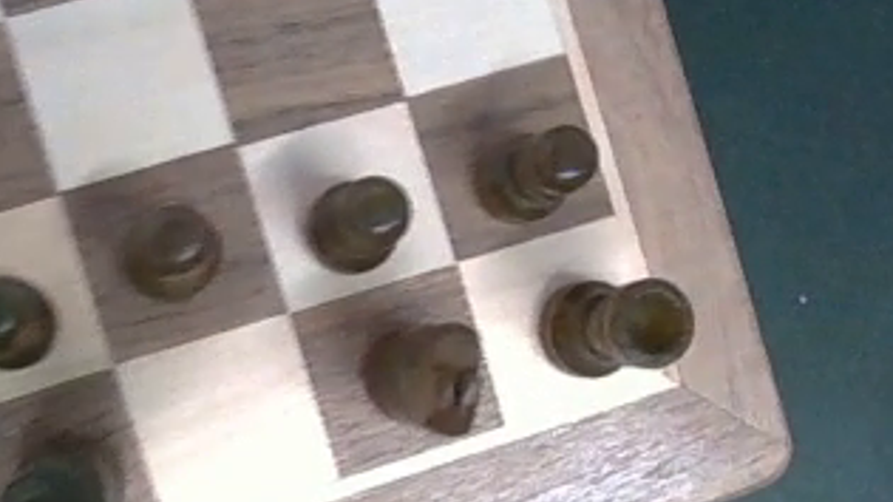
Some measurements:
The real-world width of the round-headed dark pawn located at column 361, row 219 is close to 1.4 cm.
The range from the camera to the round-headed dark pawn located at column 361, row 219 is 16.7 cm.
